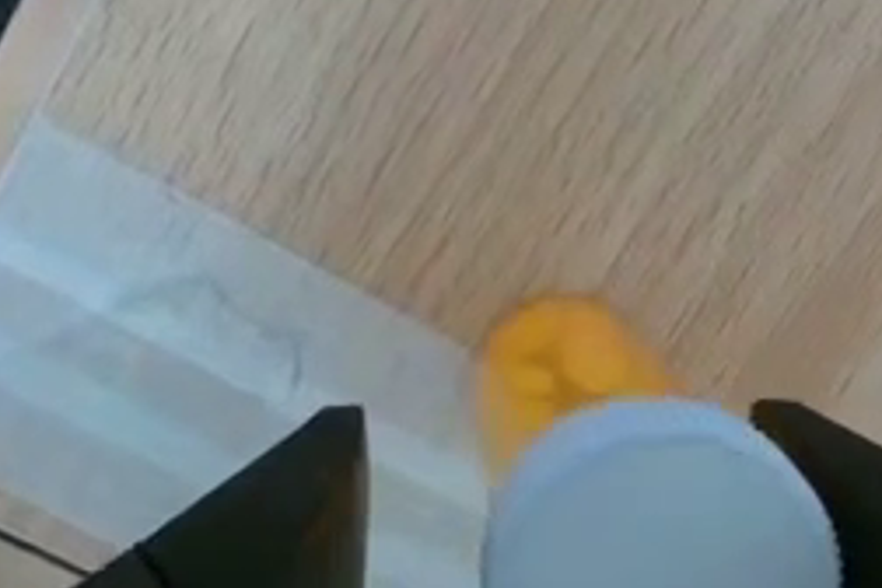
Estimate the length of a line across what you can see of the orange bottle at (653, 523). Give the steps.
Real size: about 2.4 cm
Edges: (487, 527), (826, 520)
Apparent size = sqrt((826 - 487)^2 + (527 - 520)^2) = 339 px
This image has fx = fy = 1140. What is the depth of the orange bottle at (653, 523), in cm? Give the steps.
Depth = focal length * real size / apparent size = 1140 * 2.4 / 339 = 8.1 cm
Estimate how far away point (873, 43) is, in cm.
13.4
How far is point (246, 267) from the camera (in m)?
0.135
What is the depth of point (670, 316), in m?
0.138
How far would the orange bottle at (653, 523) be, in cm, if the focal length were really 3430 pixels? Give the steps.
Depth = focal length * real size / apparent size = 3430 * 2.4 / 339 = 24.3 cm
